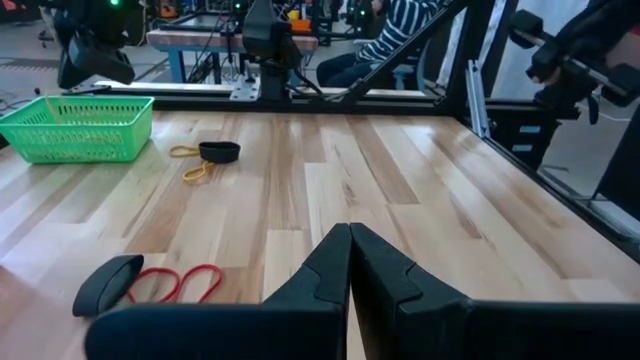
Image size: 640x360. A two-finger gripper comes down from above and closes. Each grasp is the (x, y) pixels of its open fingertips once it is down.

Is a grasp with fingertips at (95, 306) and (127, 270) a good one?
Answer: No

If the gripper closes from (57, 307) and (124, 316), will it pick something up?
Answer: Yes

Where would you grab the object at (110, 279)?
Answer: [[60, 336], [150, 250]]

